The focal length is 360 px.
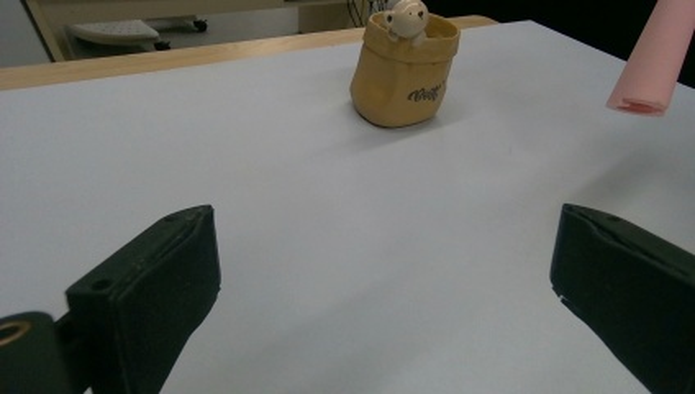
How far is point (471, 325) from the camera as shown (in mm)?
185

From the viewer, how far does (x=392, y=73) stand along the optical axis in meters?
0.281

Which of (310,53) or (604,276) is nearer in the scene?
(604,276)

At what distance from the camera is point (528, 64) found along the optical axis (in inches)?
18.01

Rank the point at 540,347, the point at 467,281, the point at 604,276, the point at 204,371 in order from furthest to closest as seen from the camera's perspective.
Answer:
the point at 467,281, the point at 540,347, the point at 204,371, the point at 604,276

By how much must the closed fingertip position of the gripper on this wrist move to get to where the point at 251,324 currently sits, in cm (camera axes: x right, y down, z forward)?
(-5.6, 5.4, 5.9)

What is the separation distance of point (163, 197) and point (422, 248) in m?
0.167

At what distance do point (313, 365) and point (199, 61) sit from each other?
1.225ft

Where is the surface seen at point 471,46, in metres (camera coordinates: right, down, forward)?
(0.169, -0.206, 0.486)

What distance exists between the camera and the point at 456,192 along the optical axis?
261 mm

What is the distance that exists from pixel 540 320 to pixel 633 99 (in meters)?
0.145

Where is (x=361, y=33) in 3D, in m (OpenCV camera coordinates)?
(0.020, -0.247, 0.537)

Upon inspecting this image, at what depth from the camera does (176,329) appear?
7.0 cm

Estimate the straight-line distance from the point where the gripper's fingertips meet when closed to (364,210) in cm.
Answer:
12.3

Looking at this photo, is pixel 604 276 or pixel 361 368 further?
pixel 361 368

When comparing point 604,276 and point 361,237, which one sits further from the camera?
point 361,237

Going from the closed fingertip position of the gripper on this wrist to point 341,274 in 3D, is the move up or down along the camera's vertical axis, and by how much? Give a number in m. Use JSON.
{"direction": "down", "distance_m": 0.036}

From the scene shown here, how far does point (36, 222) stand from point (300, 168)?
160 millimetres

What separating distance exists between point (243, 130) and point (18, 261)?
16.2 centimetres

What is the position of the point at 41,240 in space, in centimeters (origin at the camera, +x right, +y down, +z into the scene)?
(-16.8, 2.4, 19.3)

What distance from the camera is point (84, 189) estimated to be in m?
0.224

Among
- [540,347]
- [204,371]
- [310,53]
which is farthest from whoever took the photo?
[310,53]

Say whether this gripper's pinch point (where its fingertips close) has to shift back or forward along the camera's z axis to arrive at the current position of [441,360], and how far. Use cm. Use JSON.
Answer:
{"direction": "forward", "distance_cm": 5.6}

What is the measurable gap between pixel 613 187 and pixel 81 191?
1.277 ft

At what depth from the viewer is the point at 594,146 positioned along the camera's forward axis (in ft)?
1.079

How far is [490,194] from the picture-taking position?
0.866 feet

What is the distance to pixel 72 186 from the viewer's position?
0.737 feet
